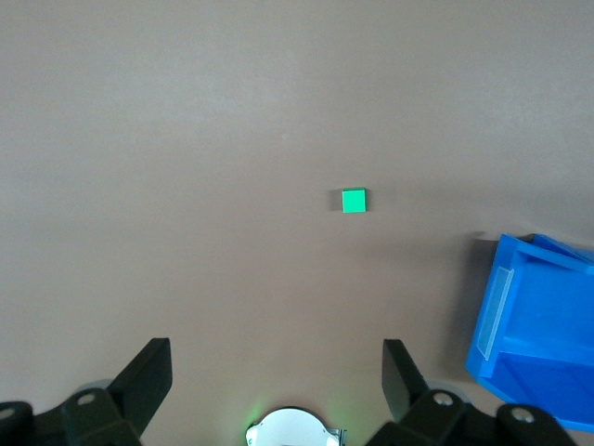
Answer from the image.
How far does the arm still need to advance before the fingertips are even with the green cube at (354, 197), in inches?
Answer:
16.5 in ahead.
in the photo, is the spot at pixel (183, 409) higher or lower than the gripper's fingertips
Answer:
In the photo, the spot at pixel (183, 409) appears lower than the gripper's fingertips.
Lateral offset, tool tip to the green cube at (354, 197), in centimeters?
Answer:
That's 9.6 cm right.
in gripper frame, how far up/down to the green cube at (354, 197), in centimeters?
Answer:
Shift 7.3 cm up.
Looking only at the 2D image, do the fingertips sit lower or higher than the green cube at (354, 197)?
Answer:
The fingertips are lower in the 2D image.
